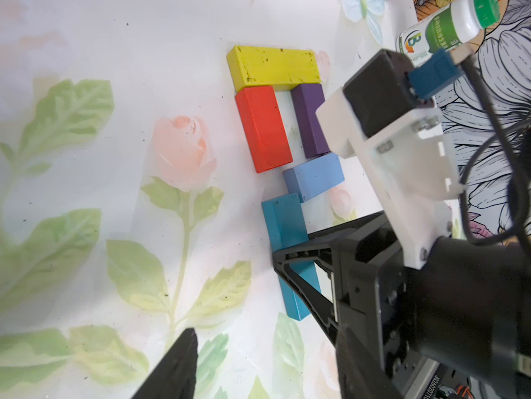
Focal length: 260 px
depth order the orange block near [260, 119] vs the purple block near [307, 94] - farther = The purple block.
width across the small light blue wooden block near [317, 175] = 2.9cm.
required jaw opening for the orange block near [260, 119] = 3.1cm.
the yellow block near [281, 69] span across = 3.2cm.
